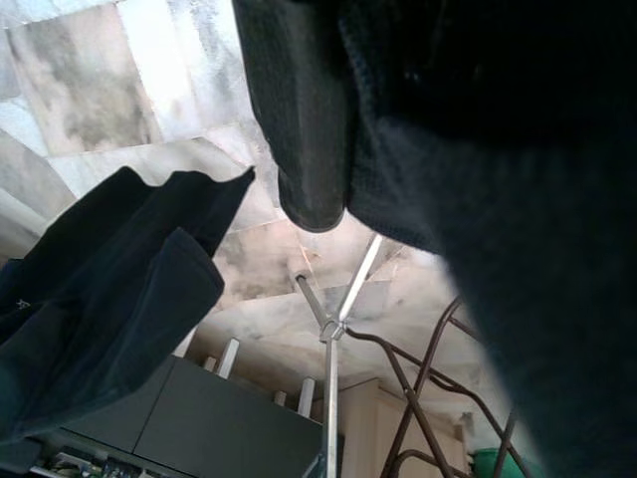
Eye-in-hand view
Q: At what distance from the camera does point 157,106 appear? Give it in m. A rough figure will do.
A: 0.93 m
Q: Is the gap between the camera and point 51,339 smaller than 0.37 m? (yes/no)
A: no
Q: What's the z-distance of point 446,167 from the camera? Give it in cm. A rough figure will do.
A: 7 cm
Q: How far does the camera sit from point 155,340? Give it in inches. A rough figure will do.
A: 19 in
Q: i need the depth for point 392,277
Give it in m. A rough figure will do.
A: 1.22 m
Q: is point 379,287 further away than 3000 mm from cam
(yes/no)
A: no
